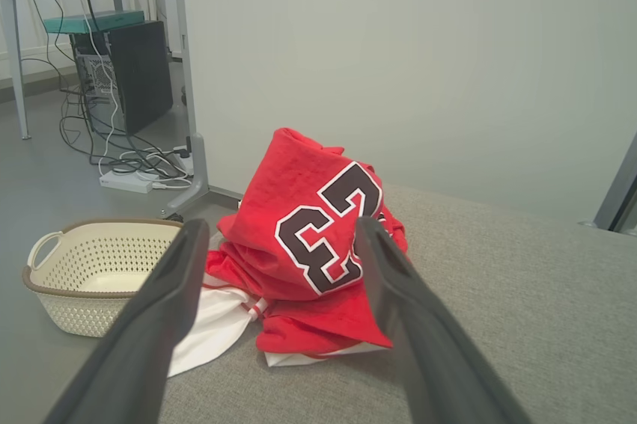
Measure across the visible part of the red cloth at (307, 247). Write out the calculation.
Real span ≈ 15.2 cm
Endpoints: (290, 352), (325, 147)
Apparent span = √((325 − 290)² + (352 − 147)²) = 208 px
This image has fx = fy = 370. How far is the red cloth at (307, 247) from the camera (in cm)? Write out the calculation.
Distance from the camera = focal length × real span / apparent span = 370 × 15.2 / 208 = 27.0 cm
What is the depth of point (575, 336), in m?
0.289
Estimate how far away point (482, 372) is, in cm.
6.1
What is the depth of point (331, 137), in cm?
87.8
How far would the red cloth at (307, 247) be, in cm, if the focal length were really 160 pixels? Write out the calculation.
Distance from the camera = focal length × real span / apparent span = 160 × 15.2 / 208 = 11.7 cm
